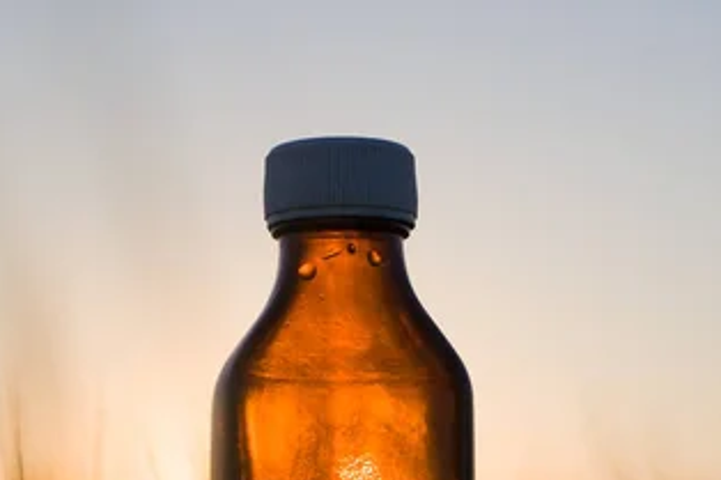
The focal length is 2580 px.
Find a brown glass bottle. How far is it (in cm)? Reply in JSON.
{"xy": [340, 451], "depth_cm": 50.3}
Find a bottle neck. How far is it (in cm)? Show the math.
Position in the image: (343, 256)
Endpoints: (281, 253), (402, 256)
Size in pixels = √((402 - 281)² + (256 - 253)²) = 121 px
Real size ≈ 2.4 cm
Depth = focal length × real size / size in pixels = 2580 × 2.4 / 121 = 51.2 cm
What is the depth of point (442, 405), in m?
0.506
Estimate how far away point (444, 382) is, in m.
0.507
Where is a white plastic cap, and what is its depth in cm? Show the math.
Position in the image: (340, 180)
Endpoints: (267, 180), (416, 182)
Size in pixels = √((416 - 267)² + (182 - 180)²) = 149 px
Real size ≈ 2.9 cm
Depth = focal length × real size / size in pixels = 2580 × 2.9 / 149 = 50.2 cm
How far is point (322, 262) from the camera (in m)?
0.508
